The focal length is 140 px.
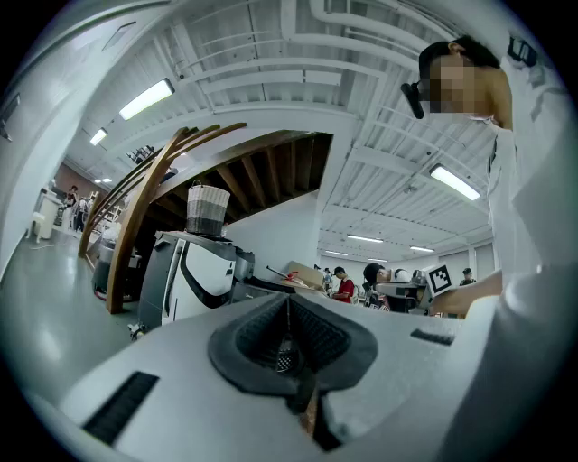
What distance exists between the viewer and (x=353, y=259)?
5.43m

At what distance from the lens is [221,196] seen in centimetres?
112.8

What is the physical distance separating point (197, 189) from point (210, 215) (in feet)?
0.83

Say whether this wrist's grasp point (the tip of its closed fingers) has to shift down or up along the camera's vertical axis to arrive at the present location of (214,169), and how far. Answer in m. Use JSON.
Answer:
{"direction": "up", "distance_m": 0.643}

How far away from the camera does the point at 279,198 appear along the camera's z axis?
2.36 m

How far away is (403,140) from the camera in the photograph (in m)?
1.21

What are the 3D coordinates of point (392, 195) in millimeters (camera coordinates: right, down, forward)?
(2049, -659, 2268)

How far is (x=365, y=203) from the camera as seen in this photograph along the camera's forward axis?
110.99 inches

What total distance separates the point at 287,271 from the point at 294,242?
0.50m

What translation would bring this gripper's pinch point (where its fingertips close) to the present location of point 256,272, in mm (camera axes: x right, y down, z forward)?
(-536, 657, 2028)

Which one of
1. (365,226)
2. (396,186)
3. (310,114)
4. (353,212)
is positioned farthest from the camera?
(365,226)

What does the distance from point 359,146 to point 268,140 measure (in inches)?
46.23

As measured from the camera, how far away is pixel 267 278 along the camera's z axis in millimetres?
2122

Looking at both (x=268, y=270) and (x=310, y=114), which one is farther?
(x=268, y=270)

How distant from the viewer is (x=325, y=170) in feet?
5.97

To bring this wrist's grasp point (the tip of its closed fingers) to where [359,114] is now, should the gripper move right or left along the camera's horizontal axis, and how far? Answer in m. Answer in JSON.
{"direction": "right", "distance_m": 0.668}

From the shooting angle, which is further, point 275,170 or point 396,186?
point 396,186

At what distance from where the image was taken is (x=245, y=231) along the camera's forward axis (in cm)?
229.7

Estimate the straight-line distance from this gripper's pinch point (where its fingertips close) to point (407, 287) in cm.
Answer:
31.8

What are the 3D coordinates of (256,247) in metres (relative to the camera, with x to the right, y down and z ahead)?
(-0.528, 0.321, 2.245)

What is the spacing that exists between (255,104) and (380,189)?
2417 millimetres

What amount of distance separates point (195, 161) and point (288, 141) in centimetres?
103.8

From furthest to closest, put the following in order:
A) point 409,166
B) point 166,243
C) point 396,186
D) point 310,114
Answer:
point 396,186, point 409,166, point 310,114, point 166,243

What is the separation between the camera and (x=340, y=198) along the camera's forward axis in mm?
2862

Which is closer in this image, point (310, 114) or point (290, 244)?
point (310, 114)

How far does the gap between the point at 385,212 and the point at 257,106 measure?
3419 millimetres

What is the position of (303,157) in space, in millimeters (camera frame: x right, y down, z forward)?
(205, -946, 1679)
